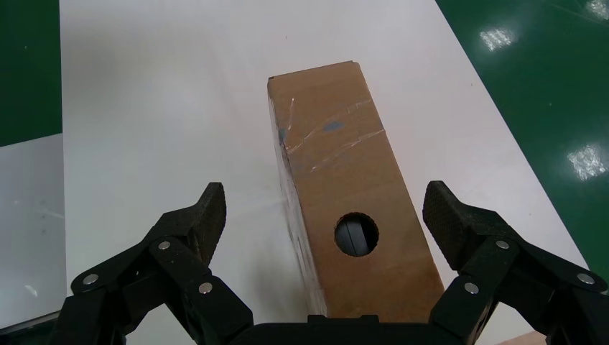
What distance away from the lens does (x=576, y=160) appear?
1.115 meters

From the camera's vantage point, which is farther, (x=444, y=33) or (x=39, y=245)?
(x=39, y=245)

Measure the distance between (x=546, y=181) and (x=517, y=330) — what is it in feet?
3.279

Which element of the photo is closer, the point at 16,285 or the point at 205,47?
the point at 205,47

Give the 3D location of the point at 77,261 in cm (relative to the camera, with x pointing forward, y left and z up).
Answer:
(34.1, 25.1, -9.5)

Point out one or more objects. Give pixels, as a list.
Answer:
- box (352,180)

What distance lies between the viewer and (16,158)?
0.744 meters

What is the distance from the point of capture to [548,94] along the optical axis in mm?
1202

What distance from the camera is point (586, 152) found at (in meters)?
1.124

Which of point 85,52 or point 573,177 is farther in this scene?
point 573,177

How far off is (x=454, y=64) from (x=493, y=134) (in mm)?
116

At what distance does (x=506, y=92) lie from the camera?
121.2 cm

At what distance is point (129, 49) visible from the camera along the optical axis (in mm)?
440

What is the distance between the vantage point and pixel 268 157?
0.391 metres

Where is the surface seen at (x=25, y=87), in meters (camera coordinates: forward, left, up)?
(1.058, 0.958, 0.301)

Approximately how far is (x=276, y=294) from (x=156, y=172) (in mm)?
204

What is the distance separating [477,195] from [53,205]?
33.70 inches

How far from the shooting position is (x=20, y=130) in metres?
1.010
